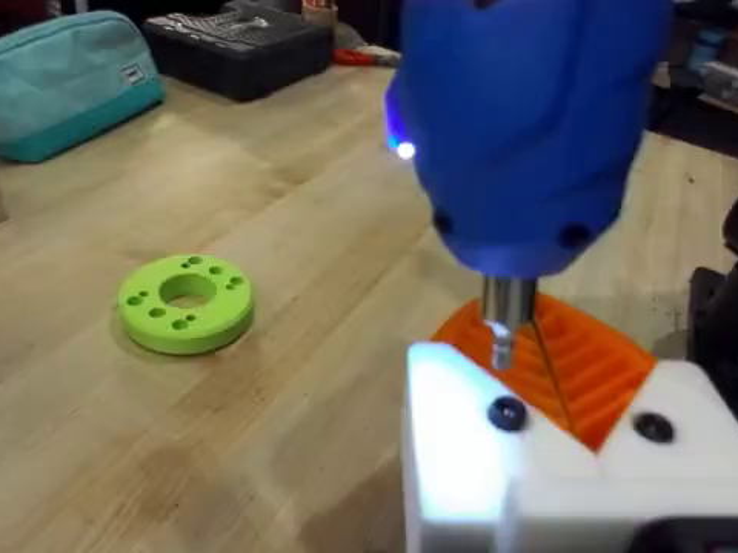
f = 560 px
What's the depth of the surface at [242, 398] in this frame?
a. 34.9 cm
b. 50.2 cm
=> a. 34.9 cm
I need the actual distance from the surface at [14, 154] to the surface at [148, 231], not the on-screen one.
a. 32.4 cm
b. 23.0 cm
c. 16.3 cm
=> c. 16.3 cm
Tell me the distance from the viewpoint to the surface at [14, 154].
a. 25.6 cm
b. 51.8 cm
c. 12.7 cm
d. 104.6 cm
=> b. 51.8 cm
For this image, is the camera closer to the surface at [122, 171] or not, when compared with the surface at [26, 329]?
a. No
b. Yes
=> a. No
Estimate the real-world distance between the surface at [242, 398] and the surface at [111, 441].
a. 4.3 cm
b. 7.5 cm
=> b. 7.5 cm
How long would a straight line from the surface at [26, 329] to the surface at [151, 162] be?
a. 24.4 cm
b. 12.3 cm
=> a. 24.4 cm
